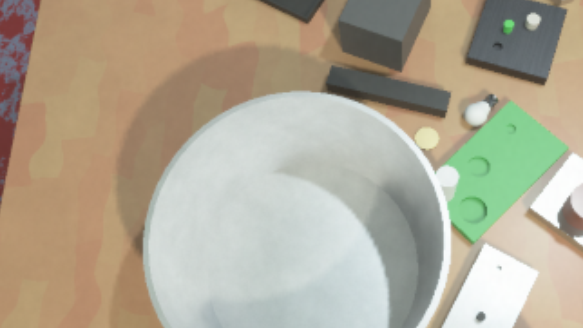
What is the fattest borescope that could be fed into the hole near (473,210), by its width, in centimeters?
2.5 cm
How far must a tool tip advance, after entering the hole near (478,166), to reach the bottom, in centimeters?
0.5 cm
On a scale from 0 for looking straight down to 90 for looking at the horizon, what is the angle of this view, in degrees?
21°
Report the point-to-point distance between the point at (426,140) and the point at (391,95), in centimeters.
5.5 cm
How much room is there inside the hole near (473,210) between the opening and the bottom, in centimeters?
0.7 cm
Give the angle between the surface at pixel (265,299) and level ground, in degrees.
0°
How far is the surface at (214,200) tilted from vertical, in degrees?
9°
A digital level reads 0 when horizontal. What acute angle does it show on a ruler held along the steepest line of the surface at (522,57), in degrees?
0°
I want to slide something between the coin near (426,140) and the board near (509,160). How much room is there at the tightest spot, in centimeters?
2.0 cm
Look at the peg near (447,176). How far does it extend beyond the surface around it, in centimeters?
4.7 cm
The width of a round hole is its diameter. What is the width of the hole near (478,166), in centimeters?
2.0 cm
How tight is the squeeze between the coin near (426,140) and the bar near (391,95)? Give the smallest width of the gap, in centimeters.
1.4 cm
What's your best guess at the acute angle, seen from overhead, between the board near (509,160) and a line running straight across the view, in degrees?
42°
